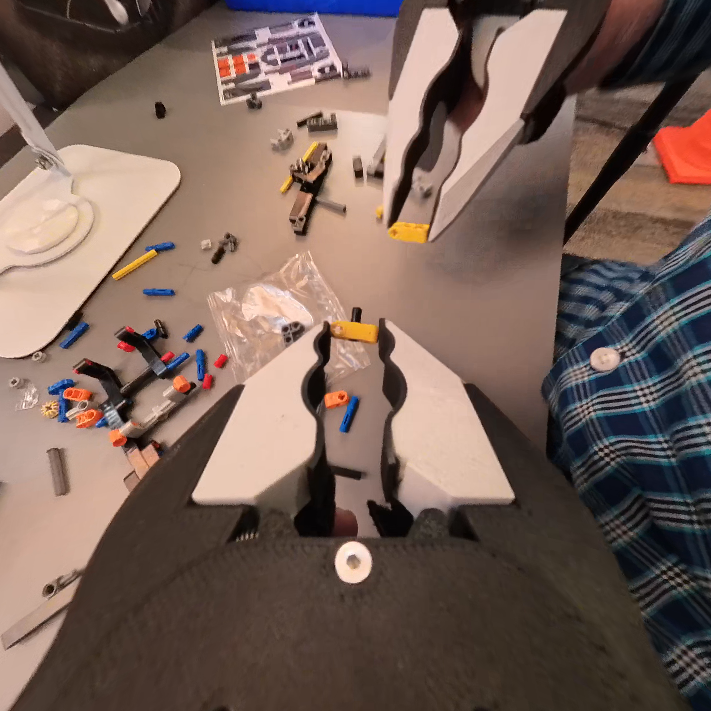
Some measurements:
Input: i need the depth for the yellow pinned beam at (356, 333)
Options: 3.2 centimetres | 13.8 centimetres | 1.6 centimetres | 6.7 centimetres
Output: 13.8 centimetres
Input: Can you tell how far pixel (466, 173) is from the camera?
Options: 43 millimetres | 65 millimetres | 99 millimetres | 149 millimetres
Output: 149 millimetres
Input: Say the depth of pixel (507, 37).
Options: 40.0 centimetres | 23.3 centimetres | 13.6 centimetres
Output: 13.6 centimetres
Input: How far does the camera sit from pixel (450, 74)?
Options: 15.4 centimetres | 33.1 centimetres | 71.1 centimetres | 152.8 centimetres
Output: 15.4 centimetres
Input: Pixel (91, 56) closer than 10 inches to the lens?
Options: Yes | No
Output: No
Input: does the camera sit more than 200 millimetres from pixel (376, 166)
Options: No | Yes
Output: Yes
